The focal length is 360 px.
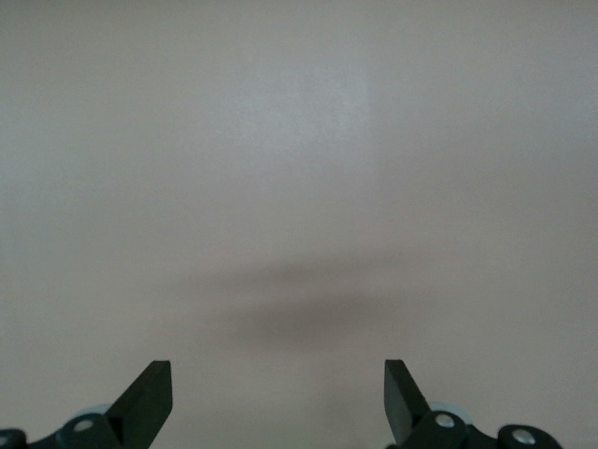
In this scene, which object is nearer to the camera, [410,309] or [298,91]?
[298,91]

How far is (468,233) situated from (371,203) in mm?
170

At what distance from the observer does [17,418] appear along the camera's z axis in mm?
642

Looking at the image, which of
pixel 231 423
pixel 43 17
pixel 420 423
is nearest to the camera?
pixel 420 423

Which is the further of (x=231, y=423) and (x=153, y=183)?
(x=231, y=423)

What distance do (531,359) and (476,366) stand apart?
0.097 metres

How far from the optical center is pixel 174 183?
1.913 ft

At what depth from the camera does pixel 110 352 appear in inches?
24.59

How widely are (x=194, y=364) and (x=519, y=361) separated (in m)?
0.568

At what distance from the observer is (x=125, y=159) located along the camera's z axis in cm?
57.7

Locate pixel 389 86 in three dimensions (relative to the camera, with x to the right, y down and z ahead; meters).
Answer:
(0.136, -0.221, 0.561)

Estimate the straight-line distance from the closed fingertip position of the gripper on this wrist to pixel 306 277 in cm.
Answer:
44.2

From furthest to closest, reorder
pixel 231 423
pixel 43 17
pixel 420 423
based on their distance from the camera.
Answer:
pixel 231 423
pixel 43 17
pixel 420 423

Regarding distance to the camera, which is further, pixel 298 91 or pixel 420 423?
pixel 298 91

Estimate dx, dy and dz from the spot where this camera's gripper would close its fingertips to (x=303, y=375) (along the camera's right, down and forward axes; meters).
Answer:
(0.013, 0.194, 0.467)

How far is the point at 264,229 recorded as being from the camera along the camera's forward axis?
0.594 meters

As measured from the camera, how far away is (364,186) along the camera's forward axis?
584mm

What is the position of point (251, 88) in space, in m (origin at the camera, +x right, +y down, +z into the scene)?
(-0.078, -0.218, 0.561)

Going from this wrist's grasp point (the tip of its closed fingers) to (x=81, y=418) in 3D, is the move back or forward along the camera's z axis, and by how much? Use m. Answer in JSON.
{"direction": "back", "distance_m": 0.058}

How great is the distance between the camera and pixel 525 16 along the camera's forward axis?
1.790ft

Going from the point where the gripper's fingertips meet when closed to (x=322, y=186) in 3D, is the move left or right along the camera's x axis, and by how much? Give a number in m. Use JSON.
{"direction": "right", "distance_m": 0.044}

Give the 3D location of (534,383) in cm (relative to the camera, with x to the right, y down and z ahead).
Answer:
(41.2, 27.3, 63.4)

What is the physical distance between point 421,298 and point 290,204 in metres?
0.273

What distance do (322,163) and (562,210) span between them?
401mm

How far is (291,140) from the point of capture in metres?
0.573

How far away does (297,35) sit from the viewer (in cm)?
54.9

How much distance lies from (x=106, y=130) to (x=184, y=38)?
0.188 m
